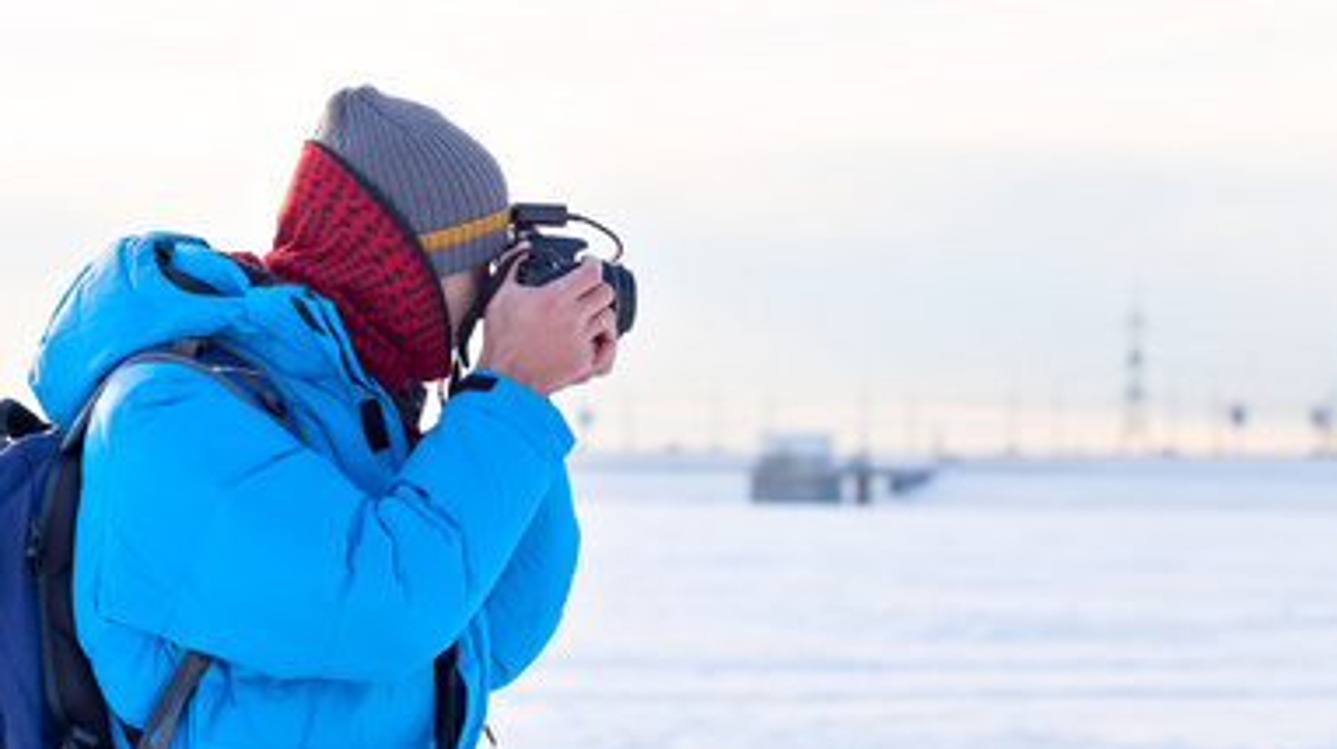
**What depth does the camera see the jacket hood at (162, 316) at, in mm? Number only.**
2282

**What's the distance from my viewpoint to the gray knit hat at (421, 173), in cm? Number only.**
236.7

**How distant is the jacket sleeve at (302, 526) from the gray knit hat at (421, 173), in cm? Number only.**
35.3

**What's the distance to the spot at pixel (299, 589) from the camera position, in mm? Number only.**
2186

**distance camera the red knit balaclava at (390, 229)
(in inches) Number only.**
92.6

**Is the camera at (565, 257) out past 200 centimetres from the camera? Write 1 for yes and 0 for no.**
1

